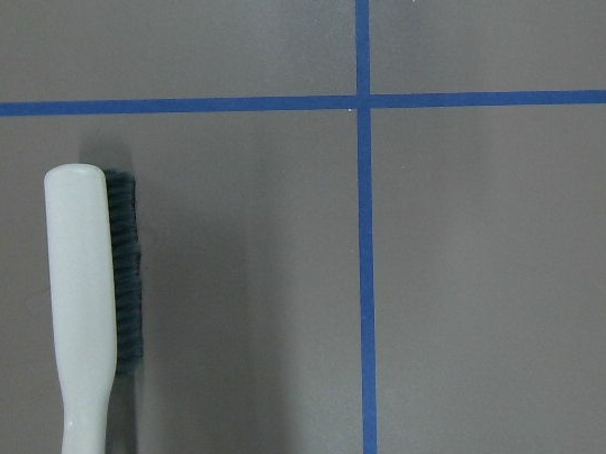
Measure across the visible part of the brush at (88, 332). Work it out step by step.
Real size ≈ 5.8 cm
Edge pixels: (54, 334), (141, 331)
Apparent size = √((141 − 54)² + (334 − 331)²) = 87 px
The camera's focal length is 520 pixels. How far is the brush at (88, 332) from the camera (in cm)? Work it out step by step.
Distance = focal length × real size ÷ apparent size = 520 × 5.8 ÷ 87 = 34.7 cm
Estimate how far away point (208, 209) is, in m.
0.380
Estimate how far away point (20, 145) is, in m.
0.379
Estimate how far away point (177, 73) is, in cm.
38.1
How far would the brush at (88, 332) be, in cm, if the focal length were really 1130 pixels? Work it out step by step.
Distance = focal length × real size ÷ apparent size = 1130 × 5.8 ÷ 87 = 75.3 cm
